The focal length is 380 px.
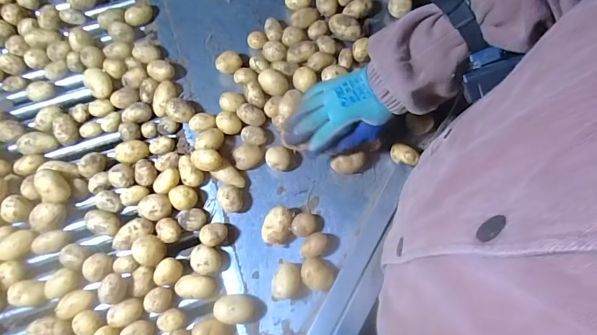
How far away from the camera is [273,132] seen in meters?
0.59

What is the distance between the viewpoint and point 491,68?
396mm

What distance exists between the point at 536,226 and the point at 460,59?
0.933ft

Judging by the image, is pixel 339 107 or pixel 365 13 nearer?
pixel 339 107

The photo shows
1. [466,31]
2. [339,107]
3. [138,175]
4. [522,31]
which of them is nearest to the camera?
[522,31]

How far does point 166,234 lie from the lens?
51.5cm

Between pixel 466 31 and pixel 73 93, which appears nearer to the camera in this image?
pixel 466 31

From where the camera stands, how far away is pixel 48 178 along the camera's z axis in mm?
510

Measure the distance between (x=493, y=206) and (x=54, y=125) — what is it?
591 mm

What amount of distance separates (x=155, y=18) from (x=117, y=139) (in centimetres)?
22.4

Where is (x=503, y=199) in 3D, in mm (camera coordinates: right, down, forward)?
(107, 17, 202)

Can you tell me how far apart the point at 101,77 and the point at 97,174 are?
0.503 feet

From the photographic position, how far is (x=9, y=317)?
1.692ft

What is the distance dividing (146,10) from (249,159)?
0.32 metres

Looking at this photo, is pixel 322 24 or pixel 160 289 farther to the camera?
pixel 322 24

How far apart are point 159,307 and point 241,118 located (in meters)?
0.28

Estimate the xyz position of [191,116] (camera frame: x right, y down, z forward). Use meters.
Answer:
(-0.165, -0.078, 0.578)

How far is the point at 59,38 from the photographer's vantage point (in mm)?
622

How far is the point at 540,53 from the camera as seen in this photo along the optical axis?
229mm

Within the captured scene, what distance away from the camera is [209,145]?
0.54 meters

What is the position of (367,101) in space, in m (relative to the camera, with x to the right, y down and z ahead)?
(0.085, -0.082, 0.467)

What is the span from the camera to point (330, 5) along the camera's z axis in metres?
0.63

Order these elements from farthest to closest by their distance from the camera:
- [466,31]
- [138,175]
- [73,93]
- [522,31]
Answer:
[73,93] → [138,175] → [466,31] → [522,31]
